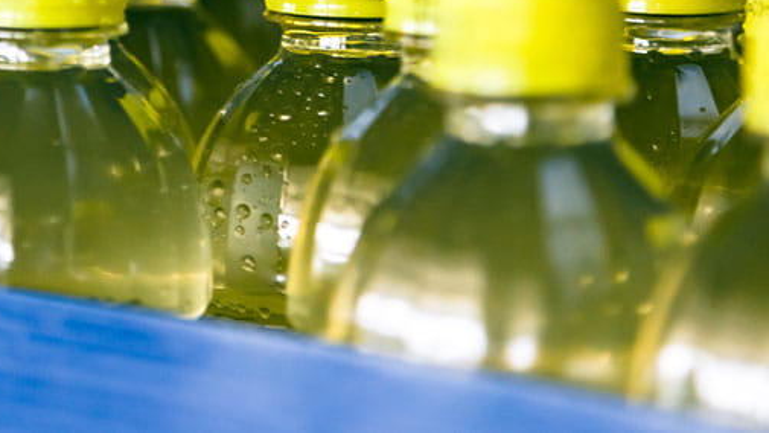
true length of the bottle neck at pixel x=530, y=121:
27mm
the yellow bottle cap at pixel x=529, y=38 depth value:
514mm
